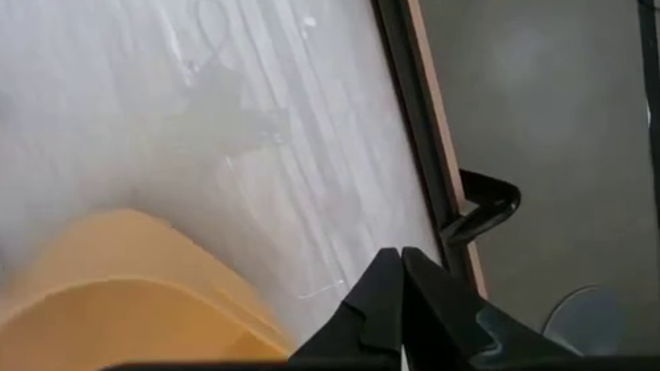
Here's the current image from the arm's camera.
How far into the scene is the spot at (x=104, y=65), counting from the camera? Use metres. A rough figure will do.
Somewhere near 0.29 m.
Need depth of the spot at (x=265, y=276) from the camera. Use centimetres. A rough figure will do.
It's 34 cm away.
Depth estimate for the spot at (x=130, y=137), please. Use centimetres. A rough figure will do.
About 30 cm.
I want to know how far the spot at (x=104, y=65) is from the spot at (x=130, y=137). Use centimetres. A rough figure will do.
I get 5 cm.
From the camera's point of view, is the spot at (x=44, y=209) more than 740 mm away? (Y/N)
N.
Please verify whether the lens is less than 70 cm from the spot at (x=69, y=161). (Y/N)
Y.
